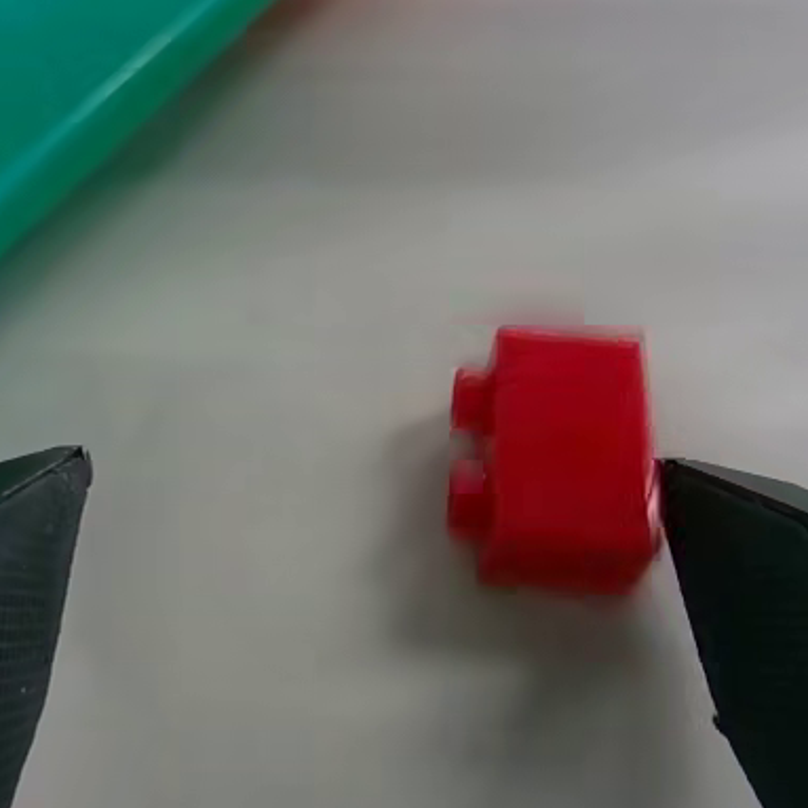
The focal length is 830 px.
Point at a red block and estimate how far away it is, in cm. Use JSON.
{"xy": [562, 458], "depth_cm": 10.3}
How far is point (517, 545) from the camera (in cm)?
10.0
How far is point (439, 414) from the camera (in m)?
0.12
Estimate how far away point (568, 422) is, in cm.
10.5
